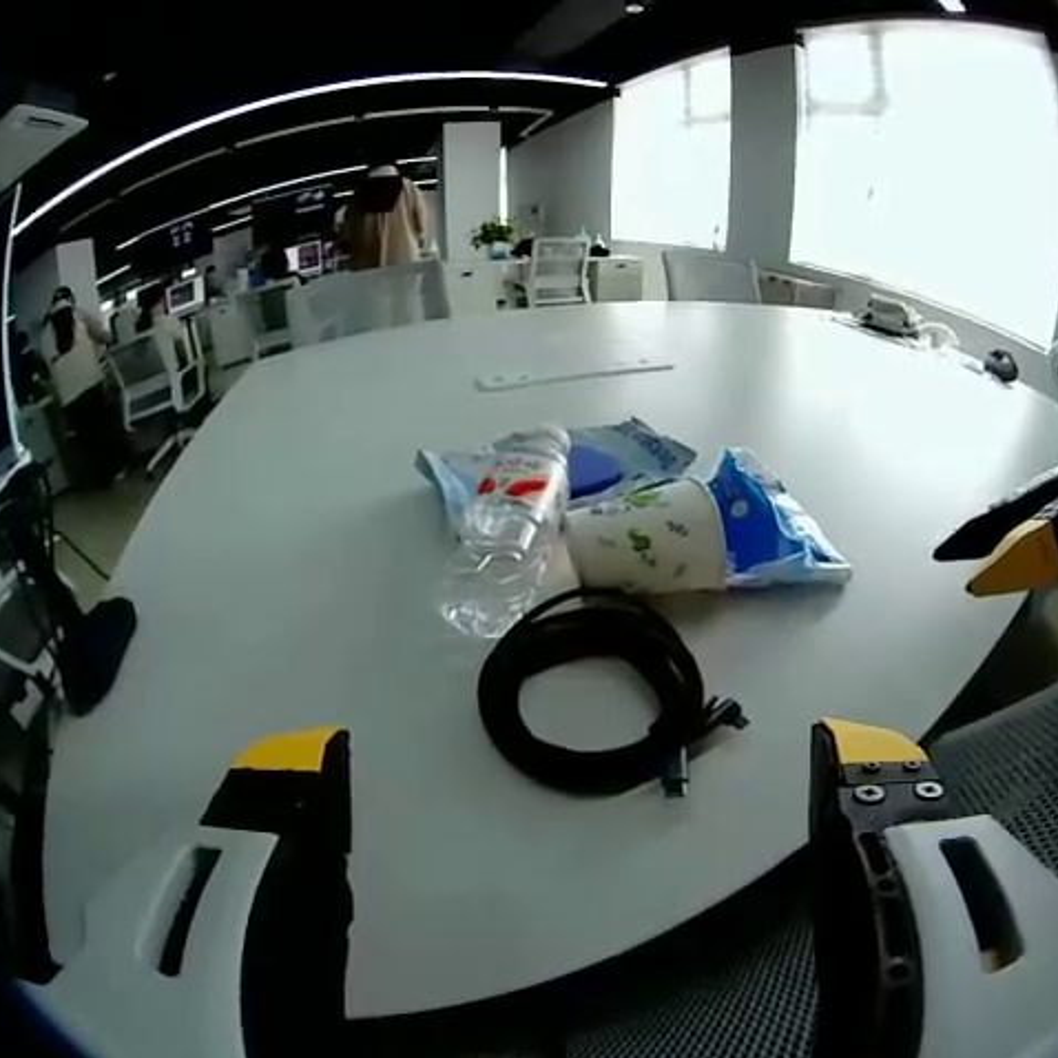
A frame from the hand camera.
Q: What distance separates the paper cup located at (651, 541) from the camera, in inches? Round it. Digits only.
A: 10
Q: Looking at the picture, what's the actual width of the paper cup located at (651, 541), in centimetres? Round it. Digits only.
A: 6
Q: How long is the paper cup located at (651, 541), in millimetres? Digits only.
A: 84
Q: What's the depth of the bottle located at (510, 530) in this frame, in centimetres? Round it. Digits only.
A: 26
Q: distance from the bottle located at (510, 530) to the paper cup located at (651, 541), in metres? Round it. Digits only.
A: 0.08
